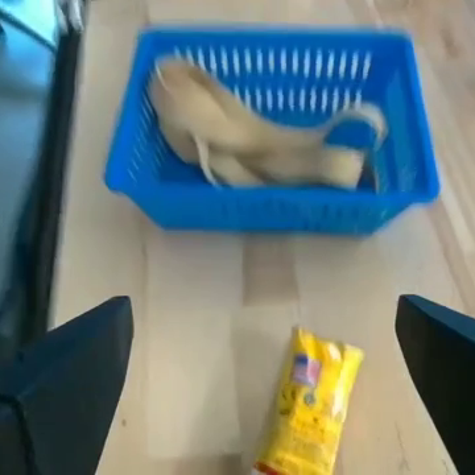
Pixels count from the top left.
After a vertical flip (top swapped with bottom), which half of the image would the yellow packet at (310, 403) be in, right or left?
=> Right
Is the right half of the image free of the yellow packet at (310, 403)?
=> No
